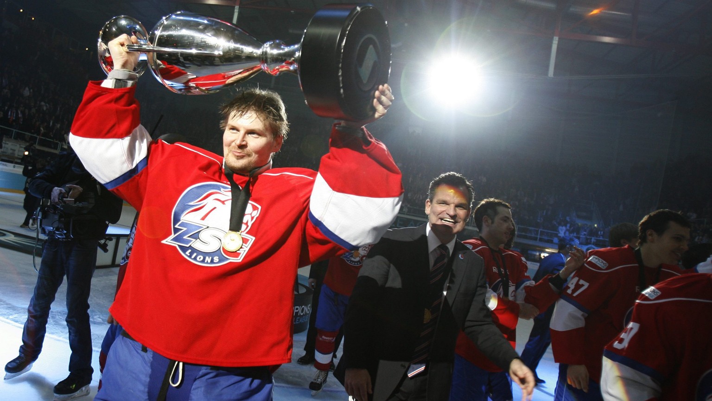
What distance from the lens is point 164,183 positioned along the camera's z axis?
143 centimetres

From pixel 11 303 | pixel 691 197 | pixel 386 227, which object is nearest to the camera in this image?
pixel 386 227

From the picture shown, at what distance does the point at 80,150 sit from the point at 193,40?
48cm

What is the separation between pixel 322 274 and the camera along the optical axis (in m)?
4.95

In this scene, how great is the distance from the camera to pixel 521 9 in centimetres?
1124

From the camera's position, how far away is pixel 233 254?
4.35ft

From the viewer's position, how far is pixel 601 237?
555 inches

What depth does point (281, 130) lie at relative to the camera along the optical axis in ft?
5.13

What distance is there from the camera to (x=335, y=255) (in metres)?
1.47

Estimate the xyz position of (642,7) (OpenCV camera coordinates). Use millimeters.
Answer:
(6754, -4561, 10648)

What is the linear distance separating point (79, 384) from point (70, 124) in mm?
16658

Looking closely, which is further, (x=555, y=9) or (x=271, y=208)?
(x=555, y=9)

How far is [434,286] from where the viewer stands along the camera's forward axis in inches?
84.3

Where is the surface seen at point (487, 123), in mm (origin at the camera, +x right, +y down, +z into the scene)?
(5119, -2997, 17578)

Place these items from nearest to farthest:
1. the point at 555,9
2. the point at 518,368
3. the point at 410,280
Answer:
the point at 518,368, the point at 410,280, the point at 555,9

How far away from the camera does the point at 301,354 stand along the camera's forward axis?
4.60m

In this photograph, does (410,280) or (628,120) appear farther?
(628,120)

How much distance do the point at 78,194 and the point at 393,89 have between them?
14.1 m

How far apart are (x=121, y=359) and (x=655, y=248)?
2607 mm

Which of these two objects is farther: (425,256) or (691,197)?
(691,197)

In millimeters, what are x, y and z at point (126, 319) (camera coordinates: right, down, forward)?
(-686, 357, 1352)

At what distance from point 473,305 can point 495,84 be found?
1317cm

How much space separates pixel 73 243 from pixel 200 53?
2.37 metres
